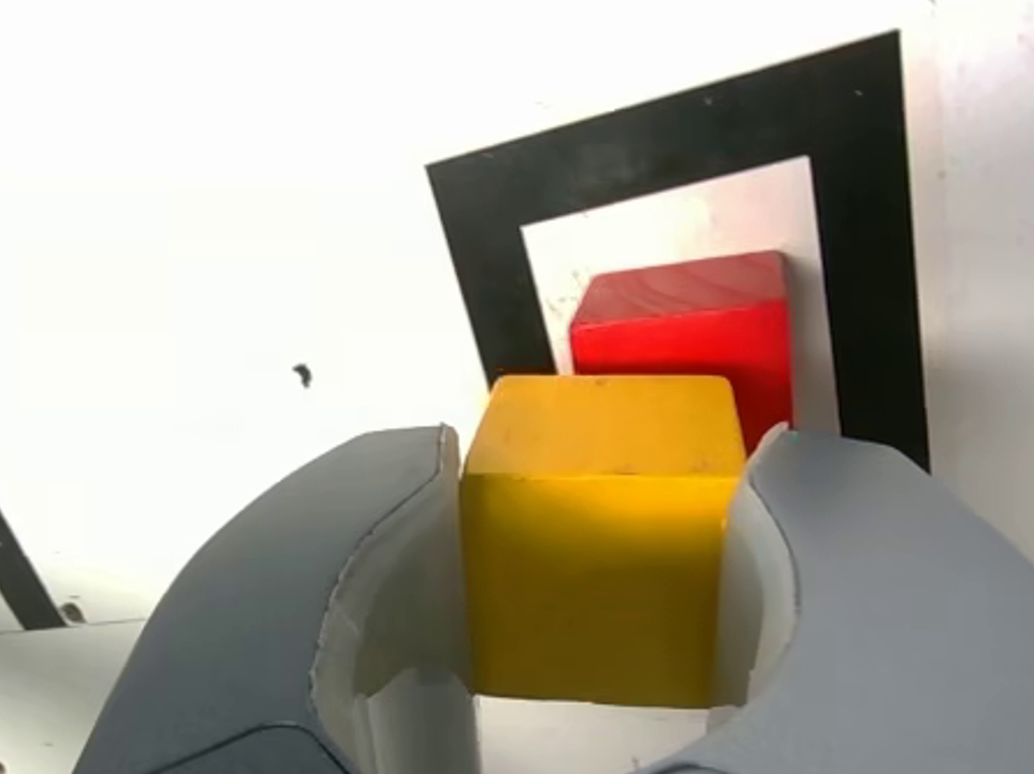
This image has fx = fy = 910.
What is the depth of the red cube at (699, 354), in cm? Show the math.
Physical size ≈ 3.9 cm
Endpoints: (574, 364), (789, 348)
Size in pixels = sqrt((789 - 574)^2 + (364 - 348)^2) = 216 px
Depth = focal length * physical size / size in pixels = 910 * 3.9 / 216 = 16.4 cm
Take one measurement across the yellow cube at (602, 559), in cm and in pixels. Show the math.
Physical size ≈ 5.1 cm
Endpoints: (602, 376), (602, 701)
Size in pixels = 701 - 376 = 325 px
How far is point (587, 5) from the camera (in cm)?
17.9
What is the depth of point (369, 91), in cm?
19.8
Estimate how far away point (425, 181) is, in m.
0.205
